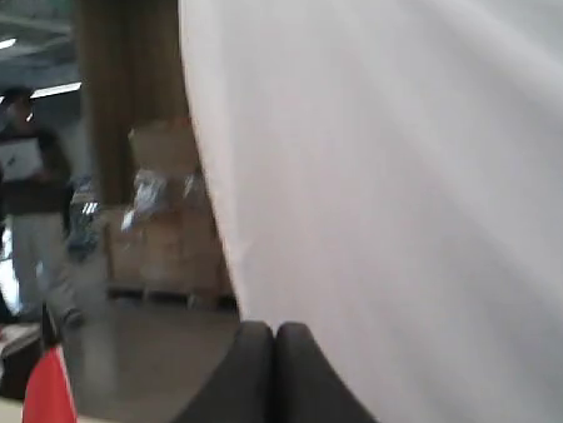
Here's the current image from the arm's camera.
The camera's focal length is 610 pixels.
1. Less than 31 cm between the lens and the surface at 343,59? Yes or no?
no
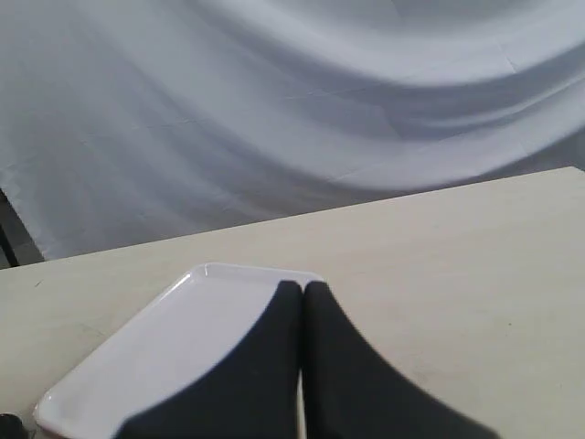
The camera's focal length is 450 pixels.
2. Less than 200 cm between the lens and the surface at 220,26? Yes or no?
yes
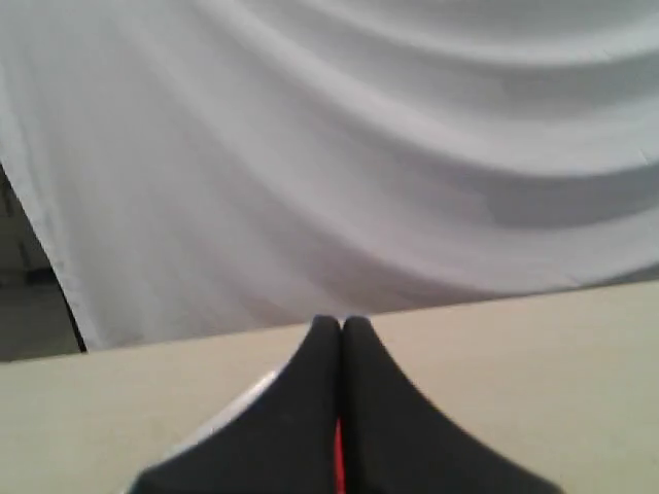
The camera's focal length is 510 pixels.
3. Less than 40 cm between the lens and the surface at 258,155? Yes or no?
no
